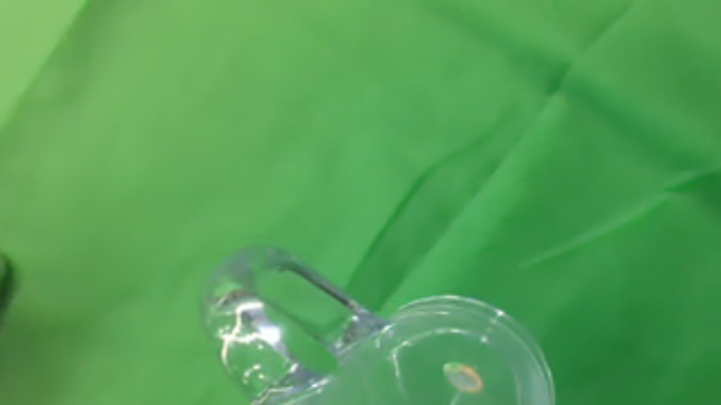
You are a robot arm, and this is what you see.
distance from camera to the spot at column 517, row 176, in mm? Answer: 404 mm
From this vantage point, how far off is the spot at column 23, row 260, in mm? Answer: 478 mm
In three-dimensional space, how far apart are the spot at column 176, row 331 and the spot at column 478, row 23, in mm? Answer: 184 mm
please estimate depth for the spot at column 628, row 308
In mm, please. Answer: 392 mm
What is the depth value of the spot at column 32, row 394, in mm? Answer: 481 mm
Tell me the distance between the spot at column 23, row 260 and the spot at column 628, row 308. In mm, please. Answer: 265 mm
What's the camera depth reading for the spot at column 176, row 331, in mm? Answer: 457 mm
The spot at column 478, row 23 closer than 300 mm to the lens? Write 1 for yes and 0 for no. Answer: 0
